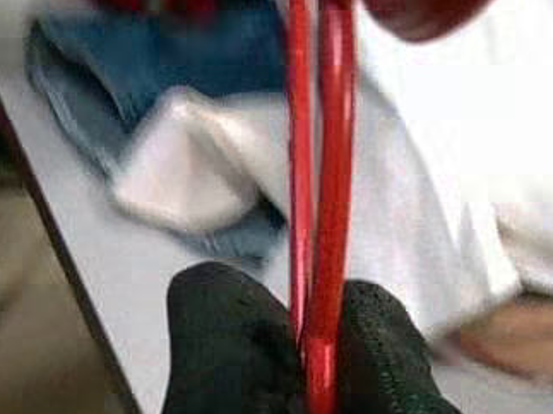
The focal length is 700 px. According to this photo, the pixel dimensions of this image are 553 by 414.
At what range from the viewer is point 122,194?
29.5cm

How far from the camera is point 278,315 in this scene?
78mm

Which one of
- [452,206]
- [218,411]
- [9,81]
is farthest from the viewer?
[9,81]

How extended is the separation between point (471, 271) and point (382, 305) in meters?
0.165

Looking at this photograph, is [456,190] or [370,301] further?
[456,190]

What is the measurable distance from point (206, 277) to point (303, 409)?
0.022 m

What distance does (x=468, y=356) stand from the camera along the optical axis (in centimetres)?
26.0

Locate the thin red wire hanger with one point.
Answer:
[322, 103]

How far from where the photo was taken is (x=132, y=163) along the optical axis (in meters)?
0.297

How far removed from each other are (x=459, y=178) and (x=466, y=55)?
7.5 cm

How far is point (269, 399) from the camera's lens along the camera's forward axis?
62 mm

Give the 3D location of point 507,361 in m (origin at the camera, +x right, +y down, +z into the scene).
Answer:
(0.087, 0.059, 0.261)

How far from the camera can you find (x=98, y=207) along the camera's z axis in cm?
29.7

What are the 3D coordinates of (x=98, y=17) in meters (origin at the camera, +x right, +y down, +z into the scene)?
(-0.099, -0.104, 0.388)

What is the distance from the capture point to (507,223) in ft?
0.816

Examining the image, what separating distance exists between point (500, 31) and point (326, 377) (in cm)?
27.0

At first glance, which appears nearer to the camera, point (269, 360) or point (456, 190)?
point (269, 360)

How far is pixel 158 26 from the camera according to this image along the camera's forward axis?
389 millimetres
